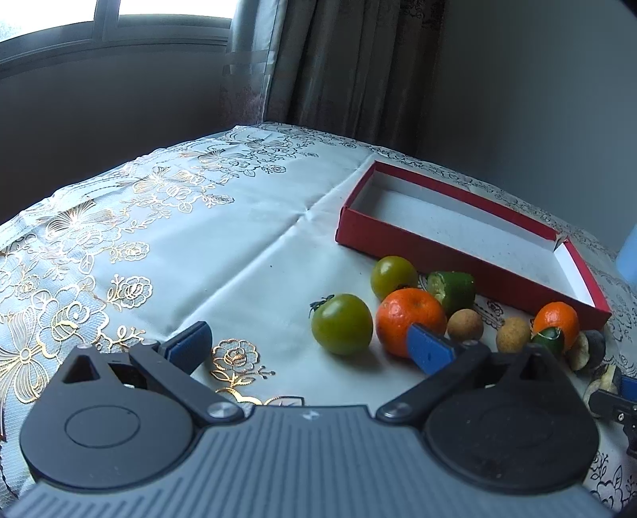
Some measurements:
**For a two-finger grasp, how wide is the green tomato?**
3 cm

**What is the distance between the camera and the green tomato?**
15 cm

